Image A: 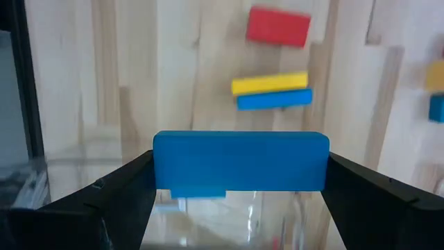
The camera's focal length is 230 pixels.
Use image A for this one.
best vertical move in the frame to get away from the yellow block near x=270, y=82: down
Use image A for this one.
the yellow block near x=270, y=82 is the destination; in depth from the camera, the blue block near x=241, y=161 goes farther
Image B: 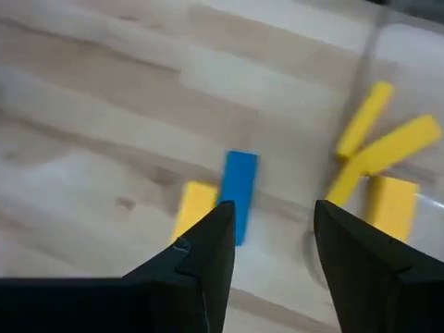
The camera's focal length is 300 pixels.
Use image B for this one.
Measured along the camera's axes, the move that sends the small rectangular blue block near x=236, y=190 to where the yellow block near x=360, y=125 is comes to 4 inches right, 2 inches up and 1 inch back.
